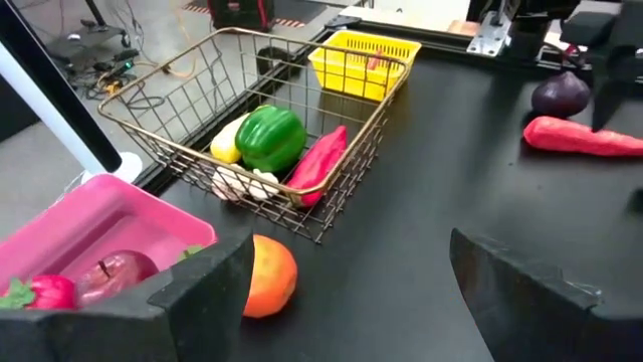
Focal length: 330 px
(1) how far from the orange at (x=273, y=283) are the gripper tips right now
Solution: 18.2 centimetres
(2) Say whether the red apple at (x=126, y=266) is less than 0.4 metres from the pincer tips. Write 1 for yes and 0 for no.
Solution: 1
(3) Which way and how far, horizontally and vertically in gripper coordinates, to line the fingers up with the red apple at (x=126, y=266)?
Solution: left: 17.7 centimetres / down: 10.3 centimetres
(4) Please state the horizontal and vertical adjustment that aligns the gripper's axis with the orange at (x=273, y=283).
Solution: left: 5.3 centimetres / down: 11.5 centimetres
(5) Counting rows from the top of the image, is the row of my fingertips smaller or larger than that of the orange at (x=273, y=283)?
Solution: smaller
